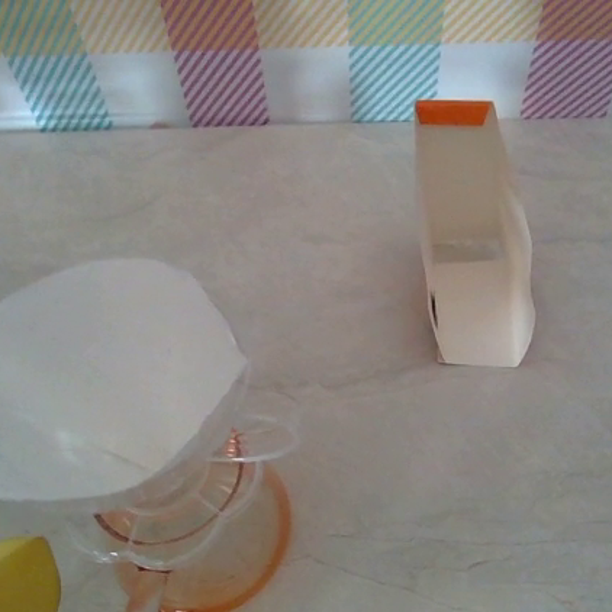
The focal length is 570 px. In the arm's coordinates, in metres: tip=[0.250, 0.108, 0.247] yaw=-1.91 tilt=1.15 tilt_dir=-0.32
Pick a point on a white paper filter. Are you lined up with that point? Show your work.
White paper filter: pixel (83, 377)
Where the gripper would land, going straight down: below the picture
Gap right in the picture ≈ -0.103 m
Gap up in the picture ≈ 0.103 m
Picture right, in the arm's axes = (cos(yaw), sin(yaw)) = (cos(-1.91), sin(-1.91)) = (-0.333, -0.943)
Picture up, in the arm's axes = (-sin(yaw), cos(yaw)) = (0.943, -0.333)
Move = gap right · picture right + gap up · picture up = -0.103 · (-0.333, -0.943) + 0.103 · (0.943, -0.333) = (0.131, 0.063) m
Target = tip + move = (0.250, 0.108) + (0.131, 0.063) = (0.381, 0.171) m
Length of the move = √(0.131² + 0.063²) = 0.145 m
Lined up (within 0.02 m)? 0.145 ≥ 0.02, so no
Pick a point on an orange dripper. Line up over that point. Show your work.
Orange dripper: pixel (197, 543)
Where the gripper would land, going straight down: below the picture
Gap right in the picture ≈ -0.066 m
Gap up in the picture ≈ 0.061 m
Picture right, in the arm's axes = (cos(yaw), sin(yaw)) = (cos(-1.91), sin(-1.91)) = (-0.333, -0.943)
Picture up, in the arm's axes = (-sin(yaw), cos(yaw)) = (0.943, -0.333)
Move = gap right · picture right + gap up · picture up = -0.066 · (-0.333, -0.943) + 0.061 · (0.943, -0.333) = (0.080, 0.042) m
Target = tip + move = (0.250, 0.108) + (0.080, 0.042) = (0.330, 0.150) m
Length of the move = √(0.080² + 0.042²) = 0.090 m
Lined up before moving (within 0.02 m)? 0.090 ≥ 0.02, so no
